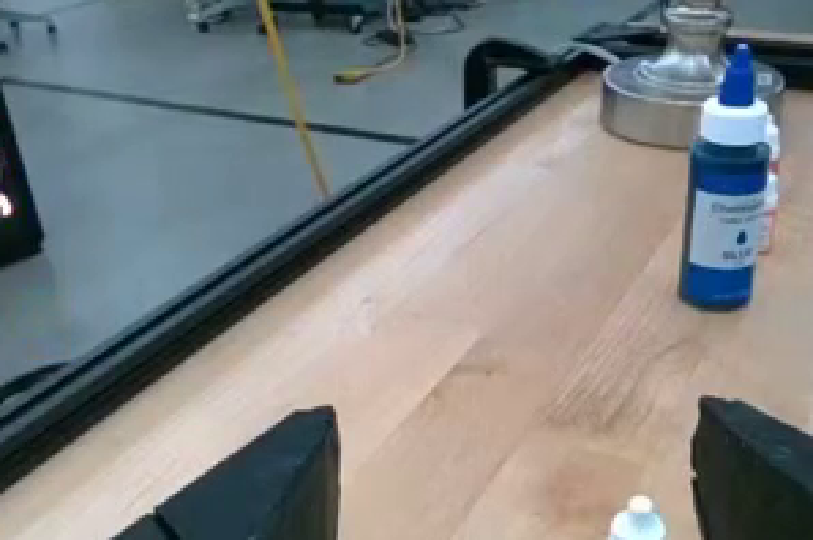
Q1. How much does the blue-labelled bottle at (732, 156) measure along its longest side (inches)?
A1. 4 inches

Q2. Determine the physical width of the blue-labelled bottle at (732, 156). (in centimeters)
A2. 3 centimeters

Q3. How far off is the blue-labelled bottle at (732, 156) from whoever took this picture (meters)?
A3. 0.38 meters

